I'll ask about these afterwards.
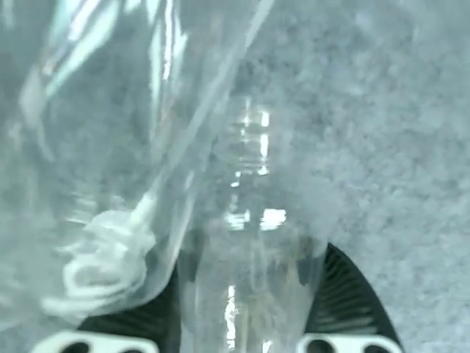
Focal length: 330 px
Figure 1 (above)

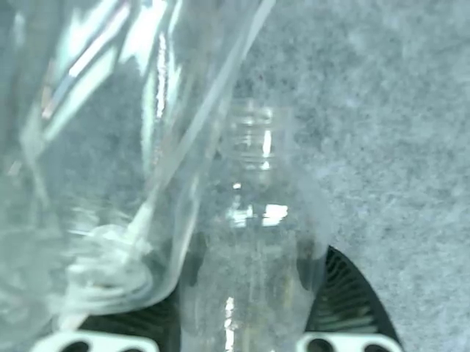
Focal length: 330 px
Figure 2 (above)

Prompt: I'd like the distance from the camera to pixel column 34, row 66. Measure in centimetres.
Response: Looks like 10.2cm.

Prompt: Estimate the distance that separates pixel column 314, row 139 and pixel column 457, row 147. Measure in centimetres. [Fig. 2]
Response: I get 5.1cm.

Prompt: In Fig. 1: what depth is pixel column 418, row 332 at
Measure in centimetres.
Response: 14.1cm or so.

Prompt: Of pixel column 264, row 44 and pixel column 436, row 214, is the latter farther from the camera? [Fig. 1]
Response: Yes

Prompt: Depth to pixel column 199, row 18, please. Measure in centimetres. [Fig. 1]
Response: About 10.0cm.

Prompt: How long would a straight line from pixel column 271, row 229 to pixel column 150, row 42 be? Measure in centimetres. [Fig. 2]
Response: I'd say 7.6cm.

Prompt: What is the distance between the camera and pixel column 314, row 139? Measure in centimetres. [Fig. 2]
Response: Somewhere near 11.1cm.

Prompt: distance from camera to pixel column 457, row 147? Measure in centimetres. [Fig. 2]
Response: The depth is 11.6cm.

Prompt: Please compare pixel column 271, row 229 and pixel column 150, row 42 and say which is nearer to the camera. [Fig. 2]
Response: Should be pixel column 150, row 42.

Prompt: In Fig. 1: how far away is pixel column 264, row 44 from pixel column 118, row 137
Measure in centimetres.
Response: Roughly 5.9cm in a straight line.

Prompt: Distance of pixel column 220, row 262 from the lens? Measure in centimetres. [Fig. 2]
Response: It's 12.7cm away.

